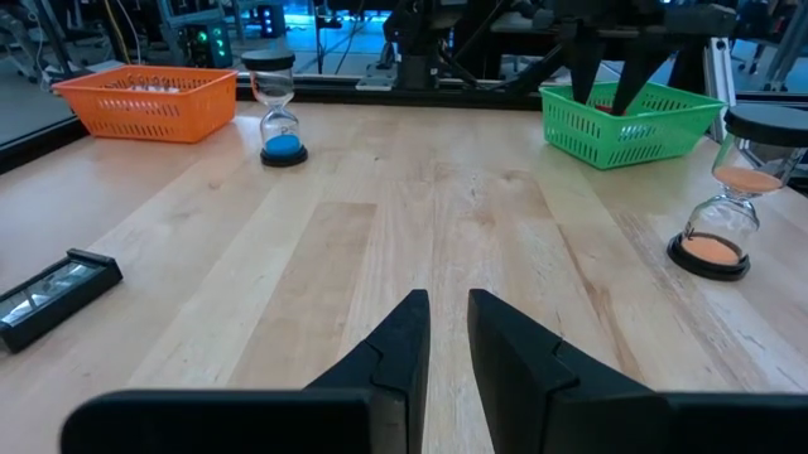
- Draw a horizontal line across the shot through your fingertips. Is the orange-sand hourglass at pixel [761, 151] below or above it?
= above
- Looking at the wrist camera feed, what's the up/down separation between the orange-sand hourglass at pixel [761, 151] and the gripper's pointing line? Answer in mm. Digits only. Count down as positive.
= -21
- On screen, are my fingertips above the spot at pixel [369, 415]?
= yes
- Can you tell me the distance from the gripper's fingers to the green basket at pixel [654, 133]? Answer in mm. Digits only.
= 374
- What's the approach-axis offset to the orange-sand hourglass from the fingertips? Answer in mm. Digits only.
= 125
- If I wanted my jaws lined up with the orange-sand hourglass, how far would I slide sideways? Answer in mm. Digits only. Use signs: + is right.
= 182
